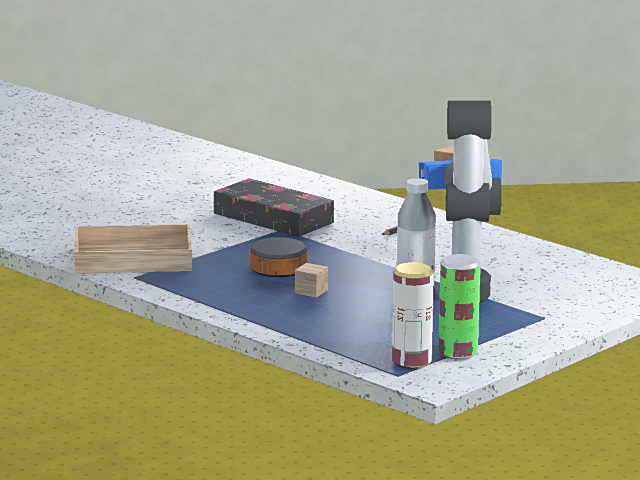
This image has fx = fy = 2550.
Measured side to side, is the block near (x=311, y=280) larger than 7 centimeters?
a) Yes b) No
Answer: b
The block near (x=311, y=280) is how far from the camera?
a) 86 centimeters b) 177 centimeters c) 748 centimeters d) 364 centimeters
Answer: d
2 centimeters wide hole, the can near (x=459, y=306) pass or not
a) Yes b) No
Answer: b
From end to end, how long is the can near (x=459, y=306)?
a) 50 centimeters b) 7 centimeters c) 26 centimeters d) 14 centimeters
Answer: d
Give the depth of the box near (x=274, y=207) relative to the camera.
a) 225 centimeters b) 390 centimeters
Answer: b
